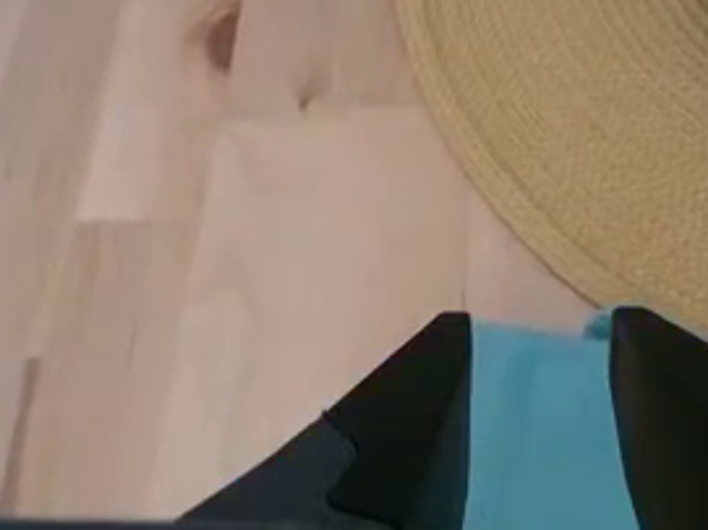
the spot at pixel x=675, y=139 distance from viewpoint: 249 millimetres
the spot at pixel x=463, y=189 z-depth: 264 millimetres
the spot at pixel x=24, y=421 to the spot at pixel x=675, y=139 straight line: 216 millimetres
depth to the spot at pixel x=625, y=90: 259 millimetres
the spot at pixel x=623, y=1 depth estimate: 270 millimetres
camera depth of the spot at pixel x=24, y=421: 275 millimetres
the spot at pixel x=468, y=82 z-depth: 274 millimetres
